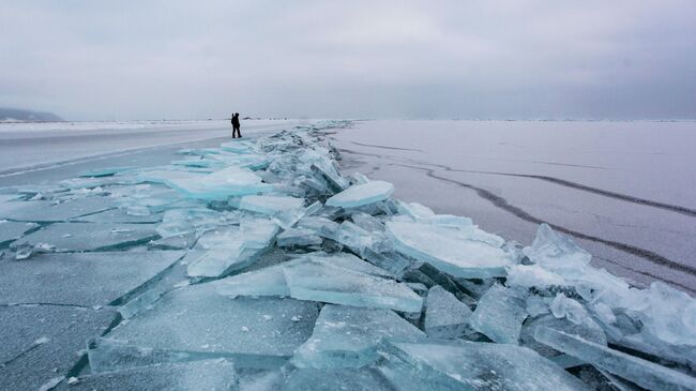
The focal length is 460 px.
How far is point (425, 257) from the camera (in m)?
3.445
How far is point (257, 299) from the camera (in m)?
2.913
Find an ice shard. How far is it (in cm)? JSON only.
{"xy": [221, 327], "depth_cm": 256.1}
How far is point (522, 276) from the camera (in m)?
3.126
